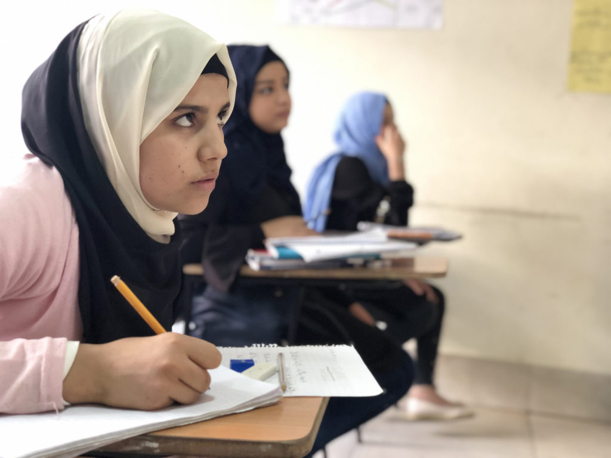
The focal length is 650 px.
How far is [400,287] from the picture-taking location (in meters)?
2.51

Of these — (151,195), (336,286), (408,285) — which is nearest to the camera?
(151,195)

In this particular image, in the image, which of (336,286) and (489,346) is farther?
(489,346)

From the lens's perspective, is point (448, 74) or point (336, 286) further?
point (448, 74)

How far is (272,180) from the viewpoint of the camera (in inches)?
81.9

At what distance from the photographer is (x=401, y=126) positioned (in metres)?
2.90

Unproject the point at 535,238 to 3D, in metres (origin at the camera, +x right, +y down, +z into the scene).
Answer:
(1.00, 0.04, 2.80)

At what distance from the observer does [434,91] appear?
2840mm

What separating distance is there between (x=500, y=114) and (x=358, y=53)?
69 centimetres

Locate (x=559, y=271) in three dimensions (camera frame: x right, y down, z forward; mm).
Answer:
(1098, 184, 2795)

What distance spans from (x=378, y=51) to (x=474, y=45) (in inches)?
16.3

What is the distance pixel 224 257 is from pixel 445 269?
0.65 meters

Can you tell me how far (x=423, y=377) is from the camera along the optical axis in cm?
267

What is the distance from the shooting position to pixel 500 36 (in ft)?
8.98

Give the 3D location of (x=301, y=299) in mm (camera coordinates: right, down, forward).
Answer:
(-11, 201, 1839)

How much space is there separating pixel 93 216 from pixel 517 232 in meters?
2.31

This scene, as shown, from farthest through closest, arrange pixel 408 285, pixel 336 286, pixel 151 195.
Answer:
pixel 408 285 → pixel 336 286 → pixel 151 195

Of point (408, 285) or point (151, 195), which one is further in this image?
point (408, 285)

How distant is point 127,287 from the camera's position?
2.46ft

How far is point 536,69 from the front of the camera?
2715 mm

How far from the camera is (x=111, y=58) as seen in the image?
85 centimetres

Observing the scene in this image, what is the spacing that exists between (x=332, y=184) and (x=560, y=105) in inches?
40.7

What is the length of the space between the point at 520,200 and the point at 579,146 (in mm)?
321
